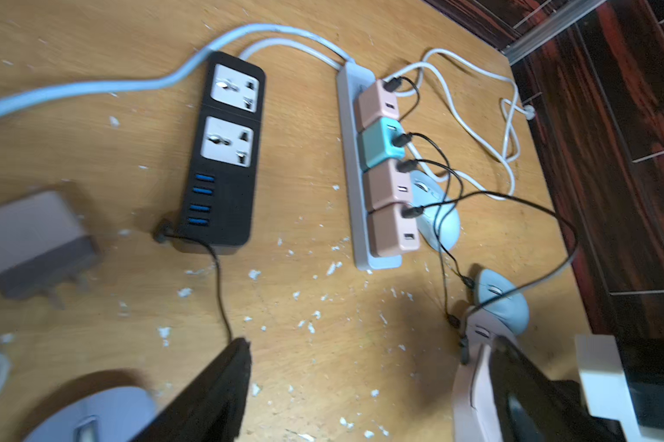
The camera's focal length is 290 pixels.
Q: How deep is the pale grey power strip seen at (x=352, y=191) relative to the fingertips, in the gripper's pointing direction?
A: 0.216 m
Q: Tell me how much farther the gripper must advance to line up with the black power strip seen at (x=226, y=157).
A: 0.152 m
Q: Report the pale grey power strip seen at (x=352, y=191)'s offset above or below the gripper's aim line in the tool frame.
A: down: 0.060 m
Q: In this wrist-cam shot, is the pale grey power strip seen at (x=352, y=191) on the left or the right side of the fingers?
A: left
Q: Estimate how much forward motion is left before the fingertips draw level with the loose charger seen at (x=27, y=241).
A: 0.068 m
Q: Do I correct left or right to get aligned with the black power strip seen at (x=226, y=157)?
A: left
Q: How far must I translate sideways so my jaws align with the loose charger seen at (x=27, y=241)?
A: left: 0.185 m
